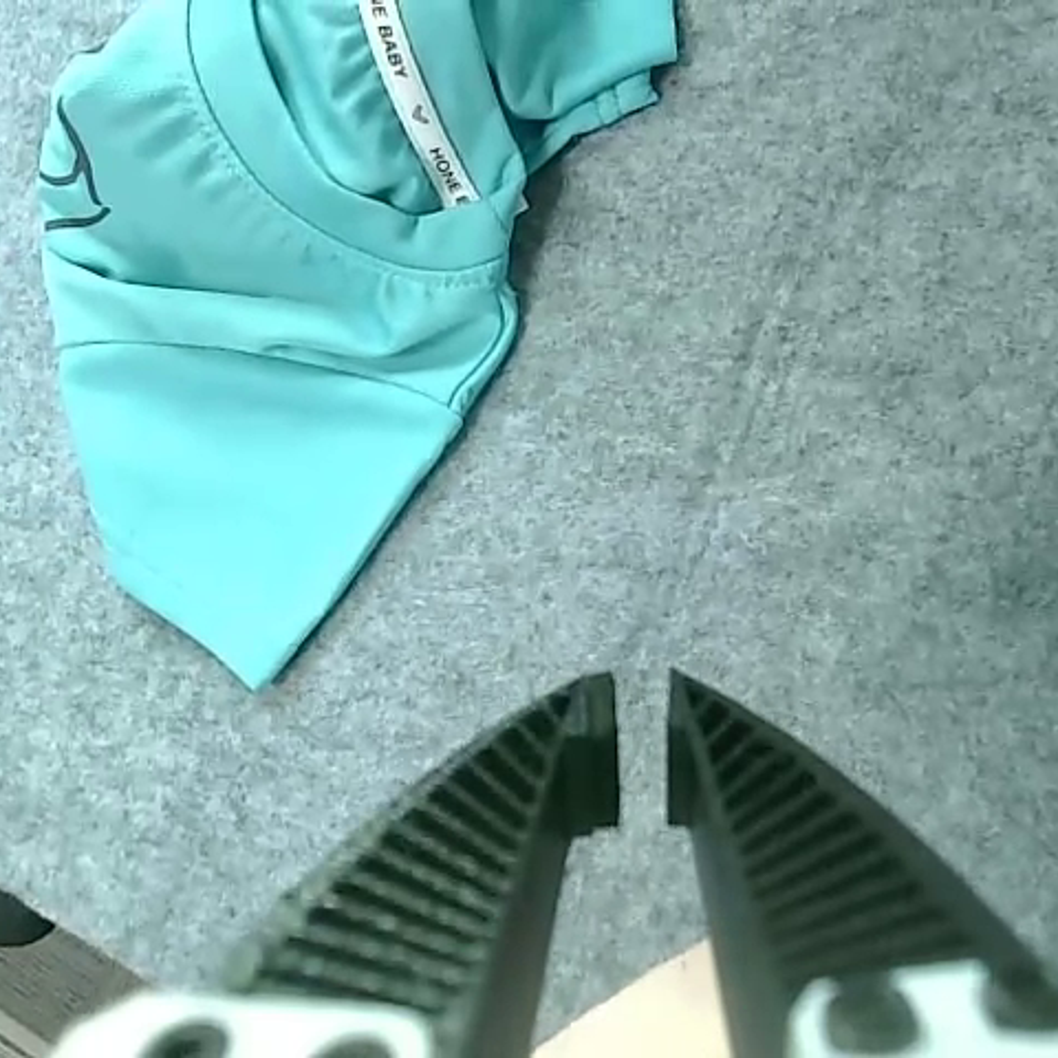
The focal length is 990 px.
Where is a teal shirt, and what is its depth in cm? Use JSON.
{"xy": [261, 375], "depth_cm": 30.7}
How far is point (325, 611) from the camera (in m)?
0.30
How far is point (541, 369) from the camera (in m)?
0.30
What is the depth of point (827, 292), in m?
0.28
